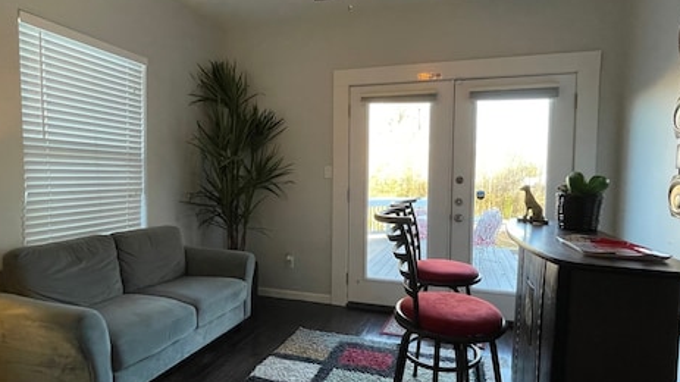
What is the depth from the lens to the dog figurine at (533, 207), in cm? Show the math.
Edges: (525, 184), (538, 224)
True span parallel to the image plane ≈ 23.1 cm
Span in pixels = √((538 - 525)² + (224 - 184)²) = 42 px
Focal length ≈ 390 px
Depth = focal length · true span / span in pixels = 390 · 23.1 / 42 = 214.5 cm
